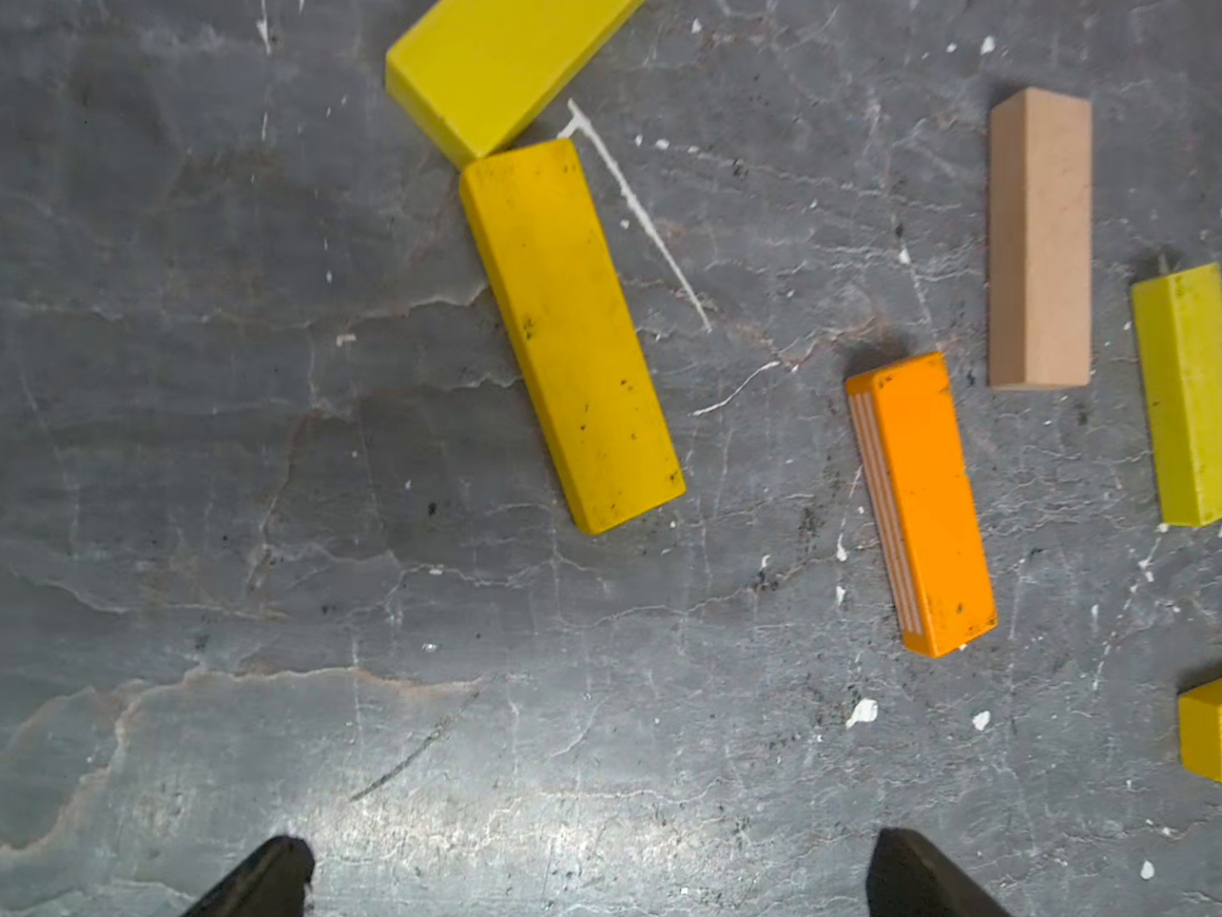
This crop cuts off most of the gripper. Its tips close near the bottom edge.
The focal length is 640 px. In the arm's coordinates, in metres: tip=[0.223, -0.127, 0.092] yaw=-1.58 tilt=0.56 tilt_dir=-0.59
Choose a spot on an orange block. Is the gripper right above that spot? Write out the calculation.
Orange block: at (902, 407)
Going straight down, the gripper lands at: (495, 713)
Error right in the image ≈ 0.121 m
Error up in the image ≈ 0.080 m
Image right, in the arm's axes = (cos(yaw), sin(yaw)) = (cos(-1.58), sin(-1.58)) = (-0.009, -1.000)
Image up, in the arm's axes = (-sin(yaw), cos(yaw)) = (1.000, -0.009)
Move = error right × image right + error up × image up = 0.121 × (-0.009, -1.000) + 0.080 × (1.000, -0.009) = (0.079, -0.122) m
Target = tip + move = (0.223, -0.127) + (0.079, -0.122) = (0.302, -0.249) m
Length of the move = √(0.079² + (-0.122)²) = 0.145 m
Lined up (within 0.02 m)? 0.145 ≥ 0.02, so no
